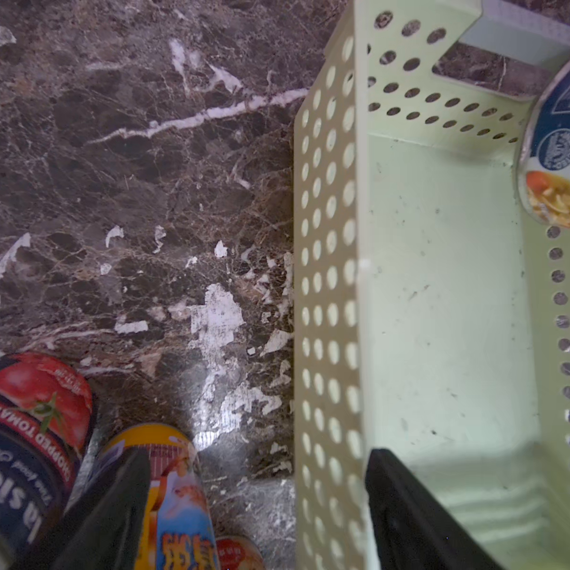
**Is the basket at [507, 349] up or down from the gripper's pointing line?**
Down

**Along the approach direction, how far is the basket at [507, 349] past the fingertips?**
12.5 cm

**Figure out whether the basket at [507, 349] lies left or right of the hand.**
Right

